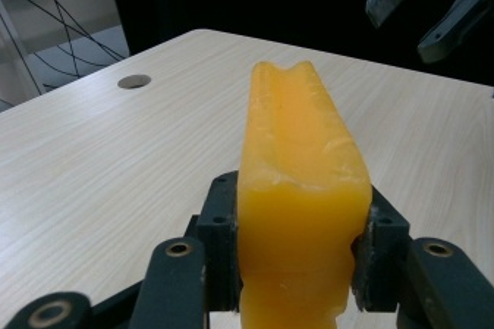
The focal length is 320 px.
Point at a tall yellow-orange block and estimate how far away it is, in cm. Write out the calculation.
Pixel: (304, 190)
Edge pixels: (238, 206), (368, 206)
Apparent size = 368 - 238 = 130 px
Real size: about 3.1 cm
Distance from the camera = focal length * real size / apparent size = 320 * 3.1 / 130 = 7.6 cm
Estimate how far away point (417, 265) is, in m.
0.07
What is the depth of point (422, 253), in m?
0.07
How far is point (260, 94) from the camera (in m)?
0.12
